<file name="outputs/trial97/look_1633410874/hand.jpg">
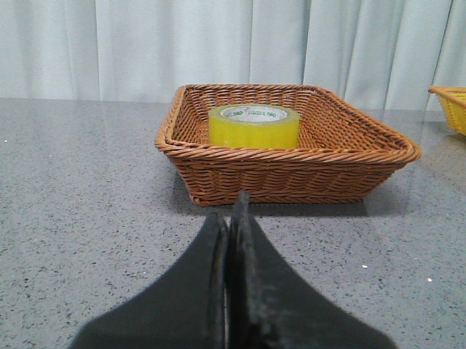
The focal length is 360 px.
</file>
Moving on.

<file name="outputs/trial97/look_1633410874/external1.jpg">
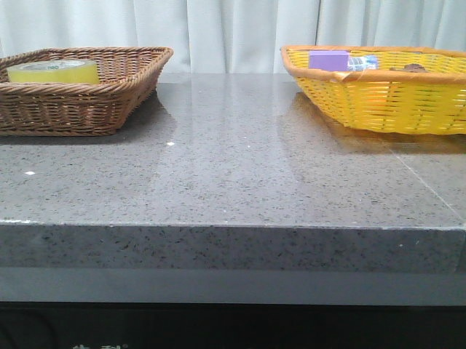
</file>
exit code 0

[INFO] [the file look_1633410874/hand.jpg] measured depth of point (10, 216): 31.6 cm
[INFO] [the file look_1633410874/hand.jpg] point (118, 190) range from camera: 37.0 cm
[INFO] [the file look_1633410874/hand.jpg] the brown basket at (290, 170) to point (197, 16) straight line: 51.6 cm
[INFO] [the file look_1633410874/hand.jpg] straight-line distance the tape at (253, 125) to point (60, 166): 23.4 cm
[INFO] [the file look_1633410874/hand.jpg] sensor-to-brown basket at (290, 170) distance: 30.8 cm
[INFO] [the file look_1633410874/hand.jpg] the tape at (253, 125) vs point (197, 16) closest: The tape at (253, 125)
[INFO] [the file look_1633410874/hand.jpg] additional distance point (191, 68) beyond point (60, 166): 32.8 cm
